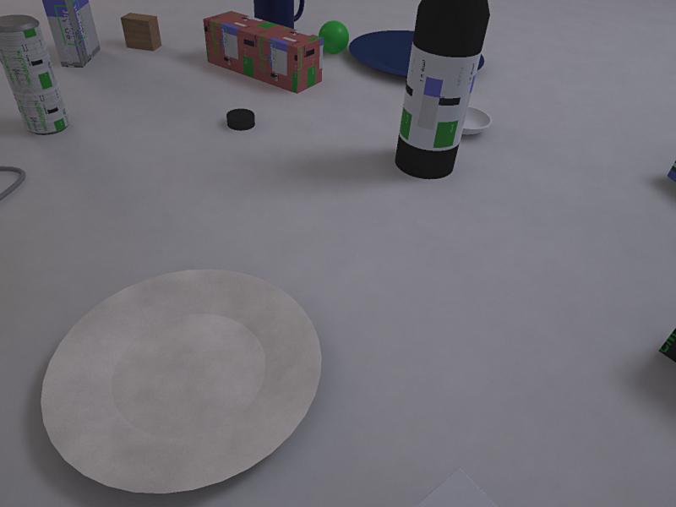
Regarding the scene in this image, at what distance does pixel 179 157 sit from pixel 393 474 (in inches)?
18.17

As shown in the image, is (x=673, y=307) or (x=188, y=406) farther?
(x=673, y=307)

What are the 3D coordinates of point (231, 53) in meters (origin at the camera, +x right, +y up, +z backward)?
(-0.177, 0.331, -0.833)

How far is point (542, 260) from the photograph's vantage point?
519mm

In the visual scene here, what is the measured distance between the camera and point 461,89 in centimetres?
55.5

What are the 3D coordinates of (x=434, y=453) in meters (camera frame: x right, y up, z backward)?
(0.068, -0.140, -0.352)

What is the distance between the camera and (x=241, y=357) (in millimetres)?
399

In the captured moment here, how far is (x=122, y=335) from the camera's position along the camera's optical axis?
0.41m

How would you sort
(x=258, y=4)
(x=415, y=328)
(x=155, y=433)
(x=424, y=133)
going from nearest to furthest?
(x=155, y=433) < (x=415, y=328) < (x=424, y=133) < (x=258, y=4)

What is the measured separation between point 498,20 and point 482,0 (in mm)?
759

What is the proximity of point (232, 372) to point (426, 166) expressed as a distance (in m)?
0.35

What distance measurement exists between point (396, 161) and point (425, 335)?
28.3 cm

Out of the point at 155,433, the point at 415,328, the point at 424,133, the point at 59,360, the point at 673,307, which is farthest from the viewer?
the point at 424,133

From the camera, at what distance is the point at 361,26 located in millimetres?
1078

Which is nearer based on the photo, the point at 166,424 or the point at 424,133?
the point at 166,424

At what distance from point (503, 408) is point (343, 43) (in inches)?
29.00

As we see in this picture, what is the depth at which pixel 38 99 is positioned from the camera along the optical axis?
0.62 metres

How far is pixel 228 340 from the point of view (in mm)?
411

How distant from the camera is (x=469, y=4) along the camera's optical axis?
50.1cm

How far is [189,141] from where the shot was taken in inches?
26.09

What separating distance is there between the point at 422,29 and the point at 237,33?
15.31 inches

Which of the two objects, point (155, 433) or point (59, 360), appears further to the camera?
point (59, 360)

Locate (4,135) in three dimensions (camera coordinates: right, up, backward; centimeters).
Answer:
(-42.8, 15.1, -64.6)
